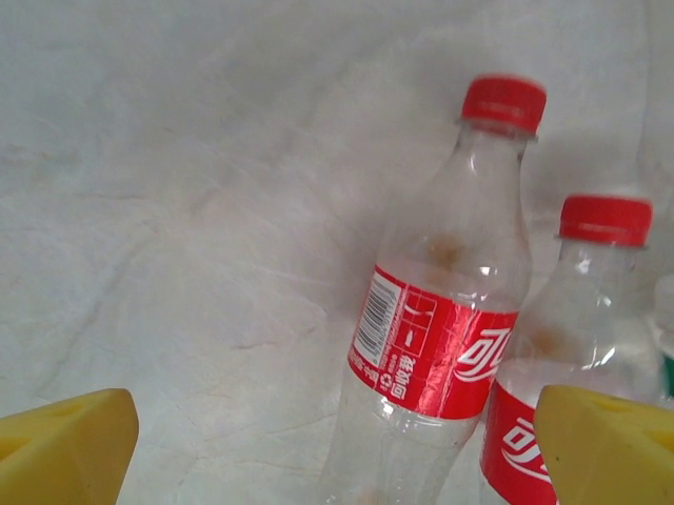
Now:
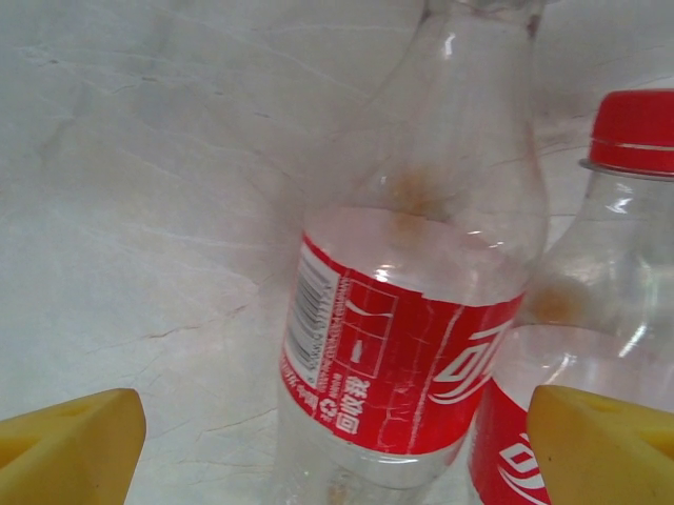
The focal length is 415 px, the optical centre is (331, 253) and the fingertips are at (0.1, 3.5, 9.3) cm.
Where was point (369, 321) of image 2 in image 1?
[418, 317]
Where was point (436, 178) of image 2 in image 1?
[461, 239]
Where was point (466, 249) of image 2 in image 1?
[479, 279]
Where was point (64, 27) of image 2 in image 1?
[227, 133]
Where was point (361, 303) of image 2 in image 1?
[414, 306]
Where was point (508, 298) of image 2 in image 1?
[505, 310]
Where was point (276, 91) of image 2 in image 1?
[357, 179]
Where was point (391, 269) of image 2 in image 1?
[433, 285]
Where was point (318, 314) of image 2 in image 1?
[385, 314]
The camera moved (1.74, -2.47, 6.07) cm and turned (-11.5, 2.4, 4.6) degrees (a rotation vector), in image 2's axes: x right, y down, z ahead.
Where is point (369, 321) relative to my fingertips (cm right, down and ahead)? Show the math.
Match in image 1: (418, 317)
Lens distortion: small
Without the rotation = (418, 317) rotated by (11.5, -2.4, -4.6) degrees = (401, 227)
Disparity in y = 227 - 321 = -94 px
Pixels from centre = 227 - 253 = -26 px
Depth = (focal length × move down - pixels from centre × move ahead) / disparity = (415 × (-2.47) - (-26) × 6.07) / (-94) = (-1025.05 - (-157.82)) / (-94) = -867.23 / (-94) = 9.2 cm
Right of the camera = (x - centre x) × depth / focal length = (369 - 331) × 9.2 / 415 = 0.8 cm
Down from the camera = (y - centre y) × depth / focal length = (321 - 253) × 9.2 / 415 = 1.5 cm
From the fingertips = (right, down, depth) - fingertips = (0.8, 1.5, 9.2) - (0.1, 3.5, 9.3) = (0.7, -2.0, -0.1) cm
Between the fingers? maybe
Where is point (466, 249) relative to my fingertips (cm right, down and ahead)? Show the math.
Match in image 1: (479, 279)
Lens distortion: small
Without the rotation = (479, 279) rotated by (11.5, -2.4, -4.6) degrees = (459, 184)
Disparity in y = 184 - 249 = -65 px
Pixels from centre = 184 - 253 = -69 px
Depth = (focal length × move down - pixels from centre × move ahead) / disparity = (415 × (-2.47) - (-69) × 6.07) / (-65) = (-1025.05 - (-418.83)) / (-65) = -606.22 / (-65) = 9.3 cm
Right of the camera = (x - centre x) × depth / focal length = (466 - 331) × 9.3 / 415 = 3.0 cm
Down from the camera = (y - centre y) × depth / focal length = (249 - 253) × 9.3 / 415 = -0.1 cm
From the fingertips = (right, down, depth) - fingertips = (3.0, -0.1, 9.3) - (0.1, 3.5, 9.3) = (2.9, -3.6, 0.0) cm
Between the fingers? no
